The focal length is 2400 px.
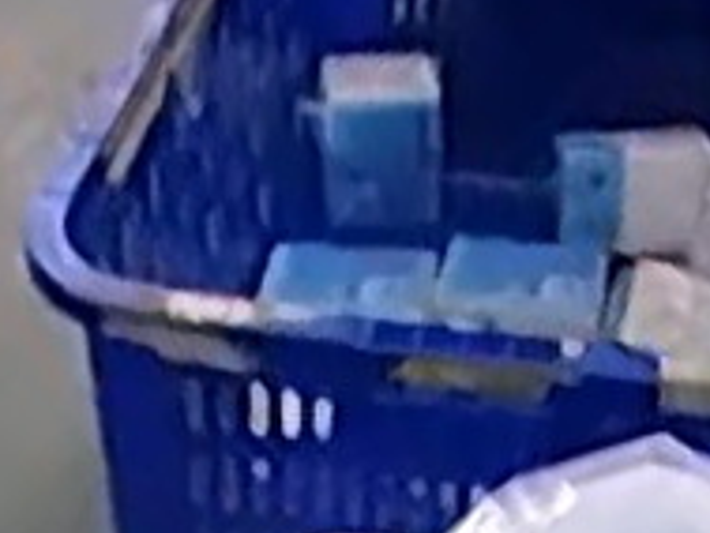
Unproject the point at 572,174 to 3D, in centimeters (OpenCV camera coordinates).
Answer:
(16.7, -7.1, 184.9)

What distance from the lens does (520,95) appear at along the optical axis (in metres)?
1.88

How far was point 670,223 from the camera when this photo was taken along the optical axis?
1.81m

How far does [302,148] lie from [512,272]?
0.20m

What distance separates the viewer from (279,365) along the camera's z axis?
1.28 m

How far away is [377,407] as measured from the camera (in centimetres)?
128.1

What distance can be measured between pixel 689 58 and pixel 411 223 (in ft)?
0.81

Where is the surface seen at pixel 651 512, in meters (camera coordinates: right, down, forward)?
(0.076, 0.063, 0.614)

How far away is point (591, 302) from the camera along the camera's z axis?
5.680ft

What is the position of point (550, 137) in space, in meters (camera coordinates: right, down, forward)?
(0.151, -0.101, 1.868)

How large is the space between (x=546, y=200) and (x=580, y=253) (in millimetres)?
75

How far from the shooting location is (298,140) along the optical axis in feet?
6.08

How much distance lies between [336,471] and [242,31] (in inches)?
22.75

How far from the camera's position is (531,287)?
1.74 m

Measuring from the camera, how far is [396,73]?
73.84 inches

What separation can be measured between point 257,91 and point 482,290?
0.25 m

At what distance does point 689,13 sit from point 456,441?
2.089ft

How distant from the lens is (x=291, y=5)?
6.026ft
